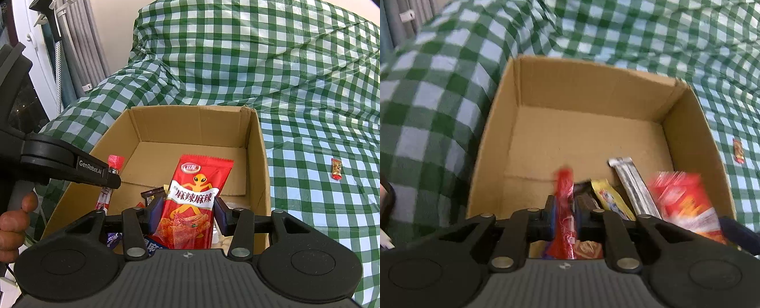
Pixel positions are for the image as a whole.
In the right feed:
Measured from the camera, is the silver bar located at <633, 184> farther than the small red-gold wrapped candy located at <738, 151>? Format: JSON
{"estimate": false}

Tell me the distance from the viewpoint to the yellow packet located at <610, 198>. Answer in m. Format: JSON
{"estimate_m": 0.262}

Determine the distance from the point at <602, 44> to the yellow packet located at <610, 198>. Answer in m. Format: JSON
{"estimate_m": 0.412}

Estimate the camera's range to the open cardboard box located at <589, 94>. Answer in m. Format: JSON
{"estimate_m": 0.326}

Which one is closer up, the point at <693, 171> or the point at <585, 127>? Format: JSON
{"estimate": "point at <693, 171>"}

